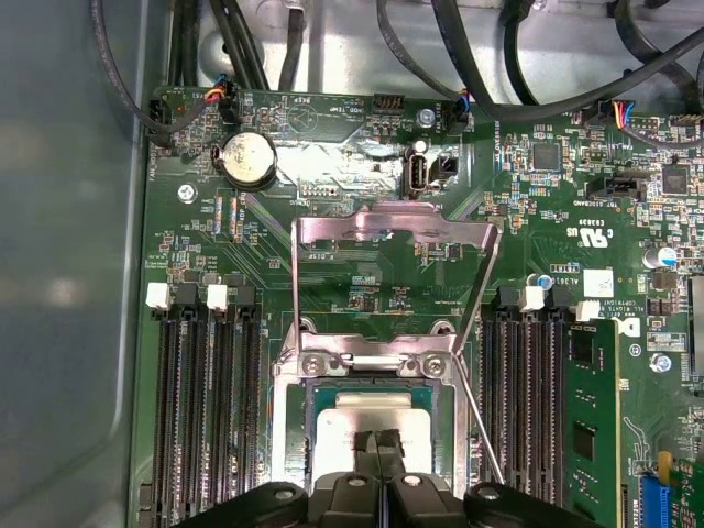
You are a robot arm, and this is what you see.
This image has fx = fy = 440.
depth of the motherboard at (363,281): 17.4 cm
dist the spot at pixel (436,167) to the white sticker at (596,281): 8.3 cm
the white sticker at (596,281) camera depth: 18.1 cm
